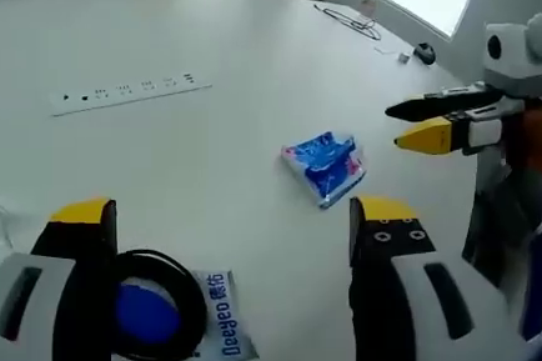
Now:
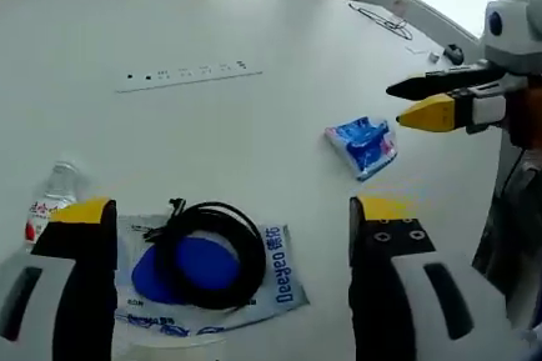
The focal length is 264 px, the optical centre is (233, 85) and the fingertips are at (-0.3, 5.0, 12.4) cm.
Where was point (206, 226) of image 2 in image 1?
[140, 274]
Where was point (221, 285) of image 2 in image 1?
[161, 337]
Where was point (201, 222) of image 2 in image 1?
[135, 270]
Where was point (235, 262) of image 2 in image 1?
[174, 312]
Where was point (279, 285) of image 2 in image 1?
[224, 337]
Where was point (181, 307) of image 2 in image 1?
[121, 358]
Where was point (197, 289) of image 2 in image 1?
[136, 341]
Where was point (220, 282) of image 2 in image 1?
[159, 334]
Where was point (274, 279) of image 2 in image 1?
[218, 331]
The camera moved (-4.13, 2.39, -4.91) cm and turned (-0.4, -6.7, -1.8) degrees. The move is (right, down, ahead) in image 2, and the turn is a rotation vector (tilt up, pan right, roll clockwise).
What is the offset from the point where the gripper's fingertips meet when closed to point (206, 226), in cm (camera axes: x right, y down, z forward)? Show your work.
Same point in image 1: (140, 274)
Lens distortion: too large to triangulate
Estimated depth ≈ 24.8 cm
Right of the camera ≈ -2.8 cm
Down from the camera ≈ 14.8 cm
Offset = (right, down, depth) - fingertips = (-2.8, 14.8, 24.8) - (-0.3, 5.0, 12.4) = (-2.5, 9.8, 12.4) cm
Is that point where the fingertips would close? no
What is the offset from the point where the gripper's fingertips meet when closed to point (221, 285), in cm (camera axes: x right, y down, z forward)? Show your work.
Same point in image 1: (161, 337)
Lens distortion: too large to triangulate
Estimated depth ≈ 19.6 cm
Right of the camera ≈ -1.1 cm
Down from the camera ≈ 18.8 cm
Offset = (right, down, depth) - fingertips = (-1.1, 18.8, 19.6) - (-0.3, 5.0, 12.4) = (-0.8, 13.8, 7.2) cm
Is that point where the fingertips would close? no
